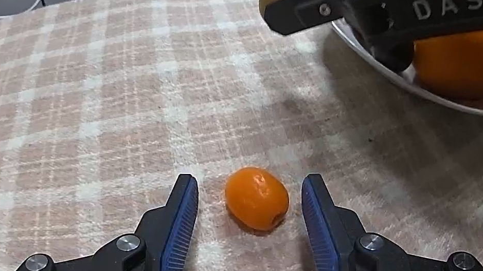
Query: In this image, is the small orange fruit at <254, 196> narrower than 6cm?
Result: yes
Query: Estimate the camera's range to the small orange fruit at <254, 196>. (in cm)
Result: 11.6cm
